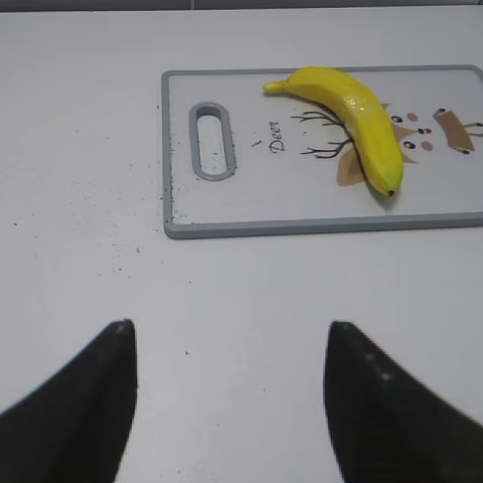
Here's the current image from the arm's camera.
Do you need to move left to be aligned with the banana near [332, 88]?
no
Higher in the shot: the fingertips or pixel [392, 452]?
the fingertips
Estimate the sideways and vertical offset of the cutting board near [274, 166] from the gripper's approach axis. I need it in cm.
right by 4.5 / down by 3.5
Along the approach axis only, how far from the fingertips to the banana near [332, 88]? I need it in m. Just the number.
0.403
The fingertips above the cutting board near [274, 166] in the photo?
no
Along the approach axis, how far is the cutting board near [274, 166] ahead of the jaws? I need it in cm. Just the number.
35.0
